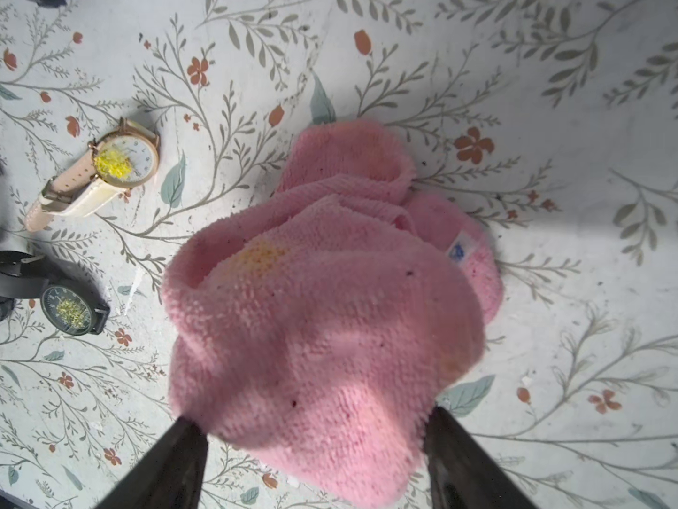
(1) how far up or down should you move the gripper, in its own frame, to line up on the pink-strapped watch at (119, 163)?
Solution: You'd move 4.8 cm up.
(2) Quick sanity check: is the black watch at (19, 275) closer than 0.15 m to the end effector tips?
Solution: no
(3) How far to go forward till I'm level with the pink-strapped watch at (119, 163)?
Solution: The pink-strapped watch at (119, 163): 10.7 cm.
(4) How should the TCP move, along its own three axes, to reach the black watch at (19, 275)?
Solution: It's 20.4 cm left, 2.5 cm down and 11.7 cm forward.
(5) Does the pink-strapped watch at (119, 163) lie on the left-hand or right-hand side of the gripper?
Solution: Going by the photo, left.
